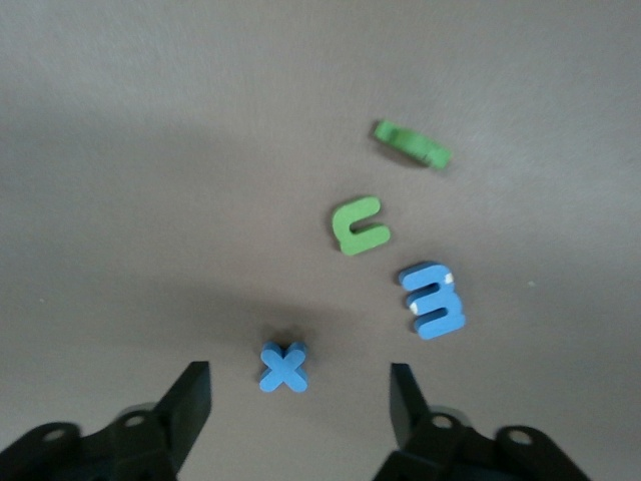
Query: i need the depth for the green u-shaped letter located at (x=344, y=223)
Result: That's 17.7 centimeters.
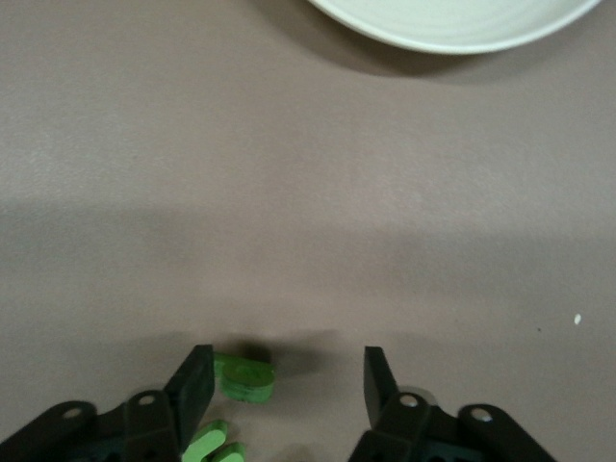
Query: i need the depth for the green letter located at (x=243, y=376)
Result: That's 16.0 centimeters.
